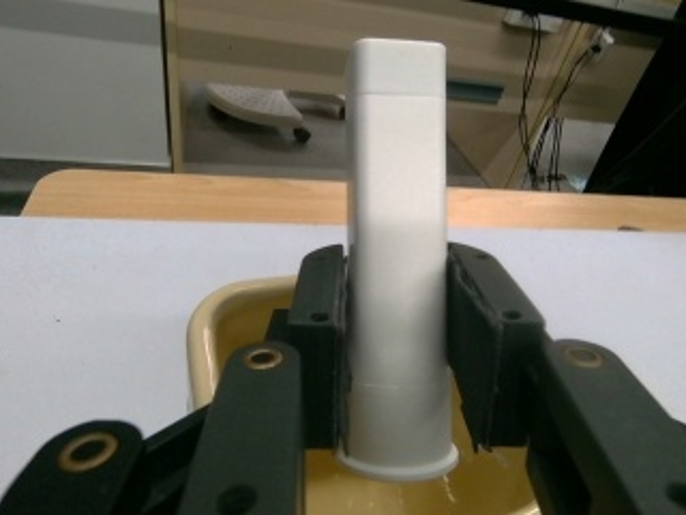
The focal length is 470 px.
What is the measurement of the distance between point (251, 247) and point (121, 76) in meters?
1.079

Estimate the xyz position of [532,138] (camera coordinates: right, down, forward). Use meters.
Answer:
(0.654, -0.410, 1.592)

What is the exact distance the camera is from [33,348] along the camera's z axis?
0.742 feet

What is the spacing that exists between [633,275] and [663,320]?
0.159ft

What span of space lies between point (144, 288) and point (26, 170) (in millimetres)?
1280

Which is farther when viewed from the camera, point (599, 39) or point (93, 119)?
point (599, 39)

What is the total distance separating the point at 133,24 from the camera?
1096 millimetres

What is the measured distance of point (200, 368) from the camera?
0.096 meters

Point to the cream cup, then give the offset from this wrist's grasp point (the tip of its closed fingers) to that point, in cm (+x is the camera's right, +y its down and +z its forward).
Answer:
[217, 322], offset (-4.4, 1.0, 1.0)

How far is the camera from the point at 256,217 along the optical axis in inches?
14.64

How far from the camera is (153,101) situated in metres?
1.222

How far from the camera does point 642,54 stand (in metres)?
1.444

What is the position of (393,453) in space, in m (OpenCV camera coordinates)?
(0.010, 0.040, 0.095)

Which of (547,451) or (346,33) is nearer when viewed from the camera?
(547,451)

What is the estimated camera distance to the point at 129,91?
47.01 inches

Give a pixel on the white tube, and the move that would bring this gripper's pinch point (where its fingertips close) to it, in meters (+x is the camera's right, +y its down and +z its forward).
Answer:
(397, 215), offset (0.000, -0.015, -0.025)

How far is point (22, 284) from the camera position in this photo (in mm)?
254

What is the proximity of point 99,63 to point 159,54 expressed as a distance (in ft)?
0.474

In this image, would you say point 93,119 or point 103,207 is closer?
point 103,207
